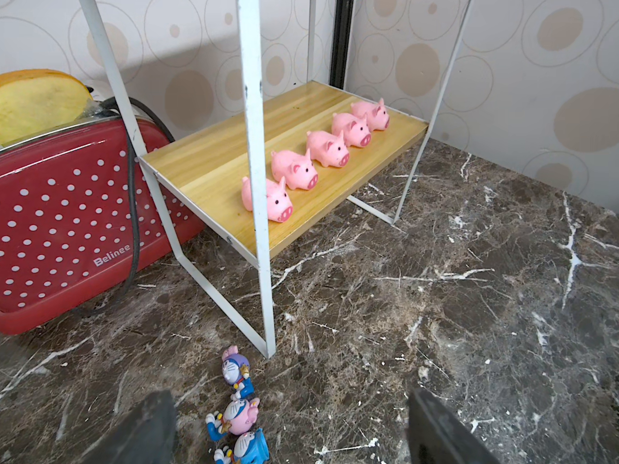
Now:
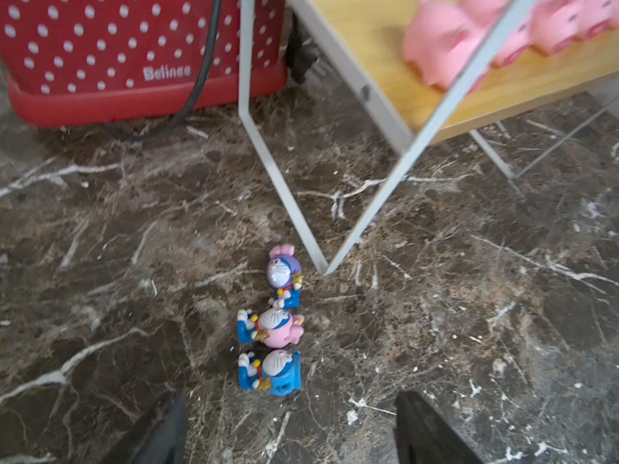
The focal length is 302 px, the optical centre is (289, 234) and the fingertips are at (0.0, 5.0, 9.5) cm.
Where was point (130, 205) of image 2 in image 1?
[104, 365]
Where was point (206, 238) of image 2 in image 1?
[170, 367]
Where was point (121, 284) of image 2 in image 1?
[108, 434]
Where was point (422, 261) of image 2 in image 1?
[343, 314]
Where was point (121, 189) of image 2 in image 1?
[94, 356]
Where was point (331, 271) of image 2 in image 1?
[274, 351]
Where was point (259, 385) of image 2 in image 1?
out of view
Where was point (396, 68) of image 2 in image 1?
[245, 216]
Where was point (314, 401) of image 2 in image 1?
out of view
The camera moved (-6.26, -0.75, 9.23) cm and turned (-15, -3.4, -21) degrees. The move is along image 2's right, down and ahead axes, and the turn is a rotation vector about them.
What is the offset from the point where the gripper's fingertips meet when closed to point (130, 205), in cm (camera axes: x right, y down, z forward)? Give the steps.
Match in image 1: (104, 365)
Lens distortion: small, but non-square pixels can throw off triangulation
Depth ≈ 28.0 cm
Right of the camera = (x − centre x) × depth / focal length = (130 − 289) × 28.0 / 302 = -14.7 cm
Down from the camera = (y − centre y) × depth / focal length = (205 − 234) × 28.0 / 302 = -2.7 cm
Offset = (right, down, depth) − fingertips = (-14.7, -2.7, 28.0) − (0.0, 5.0, 9.5) = (-14.7, -7.7, 18.5) cm
Would closing now pinch that exact spot? no
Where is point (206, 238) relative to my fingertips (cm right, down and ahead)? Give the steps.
Match in image 1: (170, 367)
Lens distortion: small, but non-square pixels can throw off triangulation
Depth ≈ 27.7 cm
Right of the camera = (x − centre x) × depth / focal length = (206 − 289) × 27.7 / 302 = -7.6 cm
Down from the camera = (y − centre y) × depth / focal length = (238 − 234) × 27.7 / 302 = 0.4 cm
Offset = (right, down, depth) − fingertips = (-7.6, 0.4, 27.7) − (0.0, 5.0, 9.5) = (-7.6, -4.6, 18.2) cm
Would closing now pinch that exact spot? no
